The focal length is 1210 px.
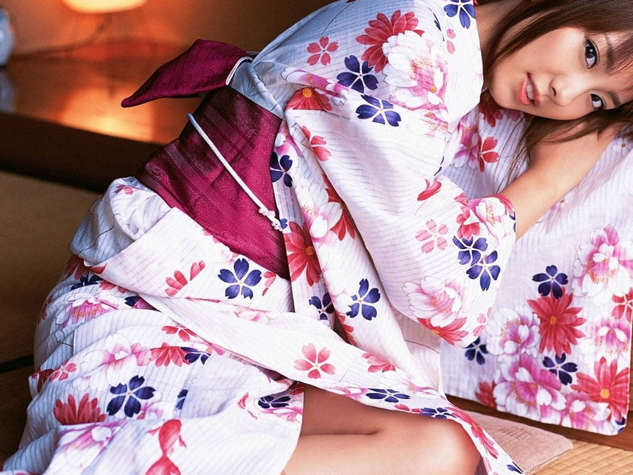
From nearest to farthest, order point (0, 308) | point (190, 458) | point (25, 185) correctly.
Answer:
point (190, 458)
point (0, 308)
point (25, 185)

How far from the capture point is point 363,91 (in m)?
1.49

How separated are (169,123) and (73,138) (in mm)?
299

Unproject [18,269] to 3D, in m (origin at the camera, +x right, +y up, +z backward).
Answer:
(-0.61, -0.06, -2.48)

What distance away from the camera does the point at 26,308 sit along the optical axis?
2.27 metres

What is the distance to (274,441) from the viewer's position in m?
1.32

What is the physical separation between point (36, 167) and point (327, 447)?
220 cm

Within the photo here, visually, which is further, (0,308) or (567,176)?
(0,308)

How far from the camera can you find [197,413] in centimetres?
136

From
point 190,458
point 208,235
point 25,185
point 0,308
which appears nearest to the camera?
point 190,458

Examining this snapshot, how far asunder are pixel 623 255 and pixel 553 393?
228 millimetres

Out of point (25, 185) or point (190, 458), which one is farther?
point (25, 185)

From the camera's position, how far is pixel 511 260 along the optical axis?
1.72m

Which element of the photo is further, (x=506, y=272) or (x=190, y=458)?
(x=506, y=272)

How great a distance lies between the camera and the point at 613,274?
165 centimetres

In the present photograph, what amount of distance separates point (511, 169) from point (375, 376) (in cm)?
40

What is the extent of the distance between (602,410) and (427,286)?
15.2 inches

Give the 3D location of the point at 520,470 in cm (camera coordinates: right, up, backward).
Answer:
(25, -28, -148)

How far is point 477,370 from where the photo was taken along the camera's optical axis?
5.88 feet

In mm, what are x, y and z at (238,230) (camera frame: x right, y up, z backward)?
(-98, 9, -1508)

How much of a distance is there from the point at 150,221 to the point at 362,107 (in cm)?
30

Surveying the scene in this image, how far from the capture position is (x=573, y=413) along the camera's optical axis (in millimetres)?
1724

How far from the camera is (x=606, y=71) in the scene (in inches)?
59.8
